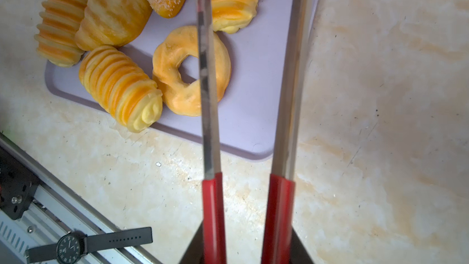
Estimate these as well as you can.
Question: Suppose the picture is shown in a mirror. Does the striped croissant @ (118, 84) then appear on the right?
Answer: yes

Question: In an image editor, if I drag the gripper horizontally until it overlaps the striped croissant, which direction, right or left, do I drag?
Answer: left

